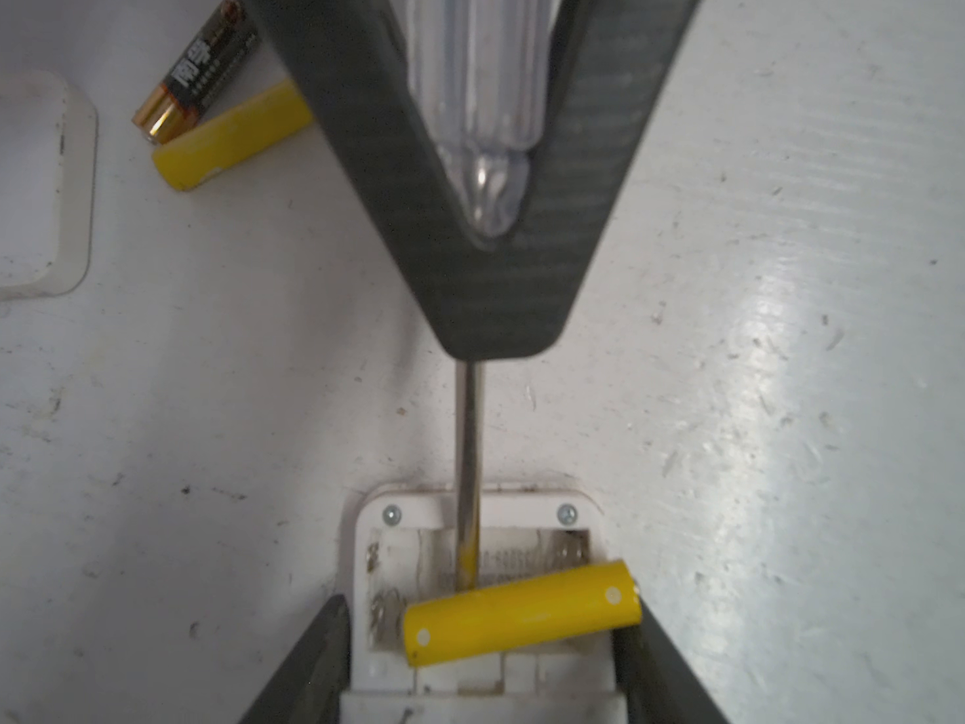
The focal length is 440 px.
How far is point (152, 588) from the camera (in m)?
0.10
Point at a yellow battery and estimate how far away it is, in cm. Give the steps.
Location: (575, 602)
Endpoints: (403, 636), (636, 589)
Size in pixels = √((636 - 403)² + (636 - 589)²) = 238 px
Physical size ≈ 4.4 cm
Distance from the camera = focal length · physical size / size in pixels = 440 · 4.4 / 238 = 8.1 cm
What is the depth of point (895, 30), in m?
0.11
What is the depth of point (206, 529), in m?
0.10
